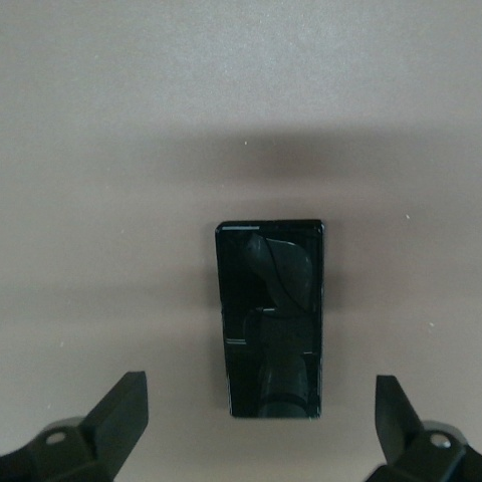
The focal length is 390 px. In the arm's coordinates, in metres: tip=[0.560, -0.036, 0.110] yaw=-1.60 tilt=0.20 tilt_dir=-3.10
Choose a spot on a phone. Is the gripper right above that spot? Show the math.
Phone: at (271, 317)
Spot straight below the gripper: (270, 284)
Error right in the image ≈ 0.000 m
Error up in the image ≈ -0.026 m
Image right, in the arm's axes = (cos(yaw), sin(yaw)) = (cos(-1.60), sin(-1.60)) = (-0.029, -1.000)
Image up, in the arm's axes = (-sin(yaw), cos(yaw)) = (1.000, -0.029)
Move = error right × image right + error up × image up = 0.000 × (-0.029, -1.000) + (-0.026) × (1.000, -0.029) = (-0.026, 0.001) m
New position = tip + move = (0.560, -0.036) + (-0.026, 0.001) = (0.534, -0.035) m
Length of the move = √((-0.026)² + 0.001²) = 0.026 m
Lined up (within 0.02 m)? 0.026 ≥ 0.02, so no
